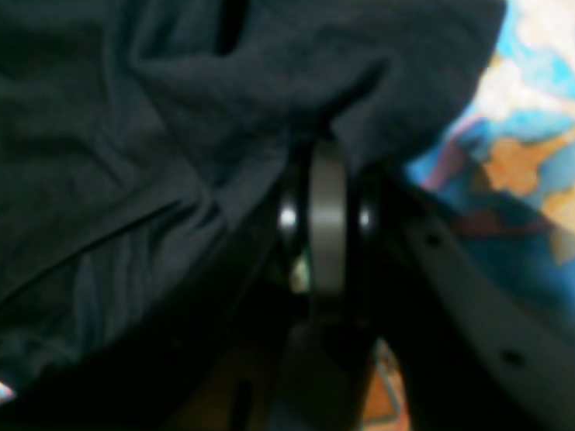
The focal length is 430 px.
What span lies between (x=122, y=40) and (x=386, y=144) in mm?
108

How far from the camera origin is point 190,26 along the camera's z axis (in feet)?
0.437

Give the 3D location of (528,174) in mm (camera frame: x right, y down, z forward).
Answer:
(53, -9, 89)

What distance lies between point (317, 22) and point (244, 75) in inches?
1.00

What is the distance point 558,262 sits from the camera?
3.44 inches

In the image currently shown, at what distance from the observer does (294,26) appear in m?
0.113

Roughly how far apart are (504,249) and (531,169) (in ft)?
0.064

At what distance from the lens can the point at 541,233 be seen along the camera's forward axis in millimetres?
89

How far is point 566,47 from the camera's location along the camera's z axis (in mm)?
80

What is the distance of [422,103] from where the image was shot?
0.306 ft

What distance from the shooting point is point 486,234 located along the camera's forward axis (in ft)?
0.316

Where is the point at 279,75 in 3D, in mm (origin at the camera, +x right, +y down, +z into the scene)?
(-2, -38, 114)

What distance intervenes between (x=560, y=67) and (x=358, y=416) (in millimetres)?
105

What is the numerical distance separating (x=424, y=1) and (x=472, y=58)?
0.018 meters

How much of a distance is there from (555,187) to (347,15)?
6.4 centimetres

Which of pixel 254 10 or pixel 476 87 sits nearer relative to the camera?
pixel 476 87

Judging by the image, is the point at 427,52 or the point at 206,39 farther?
the point at 206,39

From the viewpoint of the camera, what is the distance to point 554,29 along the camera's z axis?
8.1 cm

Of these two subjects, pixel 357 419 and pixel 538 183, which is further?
pixel 357 419

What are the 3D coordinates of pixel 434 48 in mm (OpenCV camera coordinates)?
(33, -38, 91)

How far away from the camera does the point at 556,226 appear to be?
0.284ft
